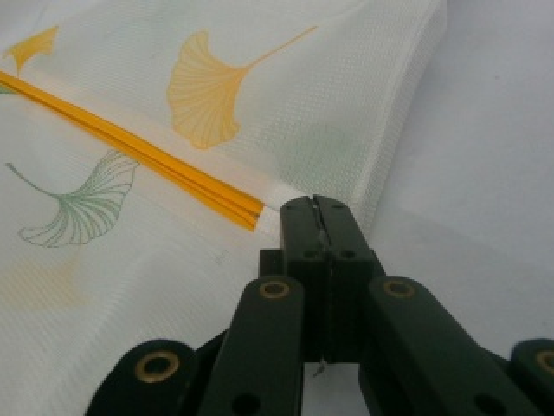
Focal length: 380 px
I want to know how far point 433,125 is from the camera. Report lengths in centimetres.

11.1 centimetres

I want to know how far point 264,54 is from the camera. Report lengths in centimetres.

13.8 centimetres

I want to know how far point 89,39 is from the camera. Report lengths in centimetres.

20.5 centimetres

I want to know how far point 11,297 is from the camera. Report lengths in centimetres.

15.1 centimetres

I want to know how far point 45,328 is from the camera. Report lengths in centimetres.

13.4 centimetres

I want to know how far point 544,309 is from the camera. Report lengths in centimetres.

8.6 centimetres

